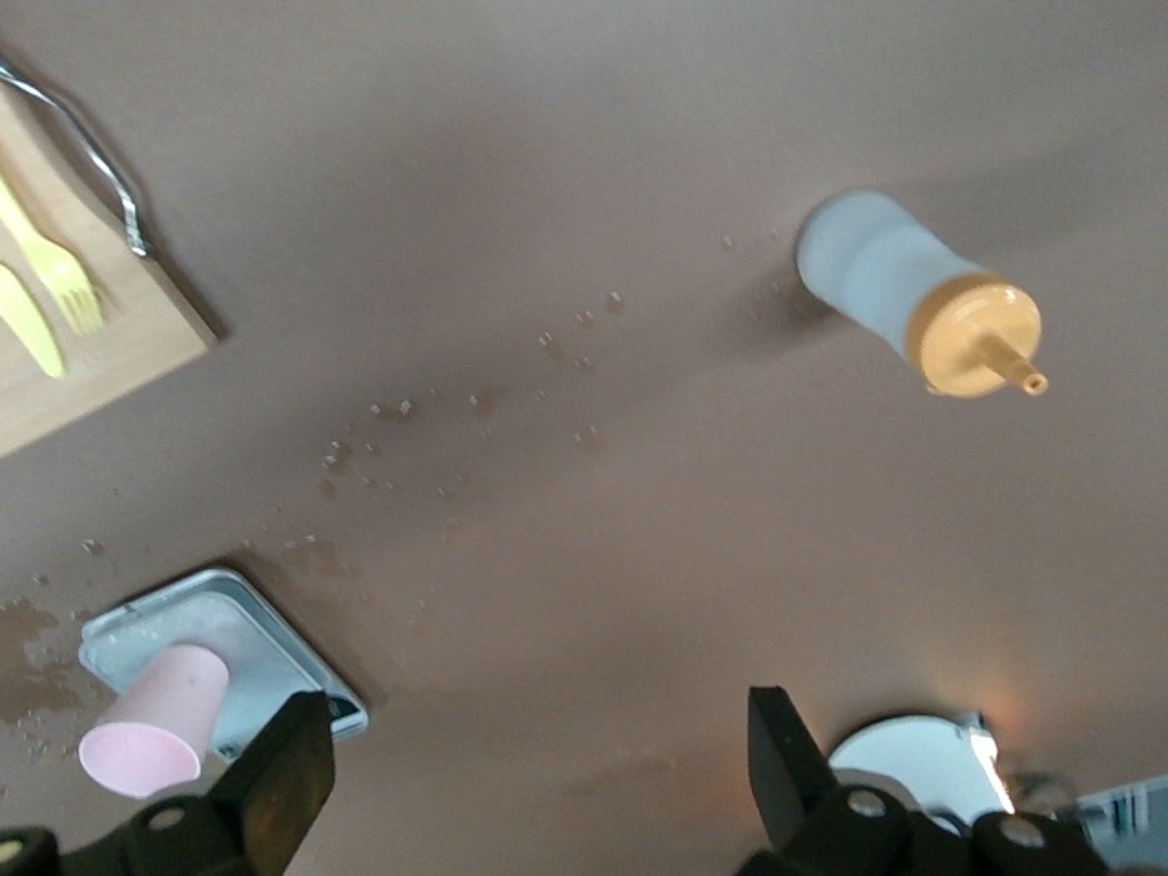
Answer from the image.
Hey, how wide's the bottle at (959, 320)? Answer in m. Approximately 0.051 meters.
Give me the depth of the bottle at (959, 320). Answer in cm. Estimated at 30.8 centimeters.
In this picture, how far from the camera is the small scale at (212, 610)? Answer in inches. I'd say 20.5 inches.
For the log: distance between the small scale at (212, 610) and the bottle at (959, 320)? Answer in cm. That's roughly 52.3 centimeters.
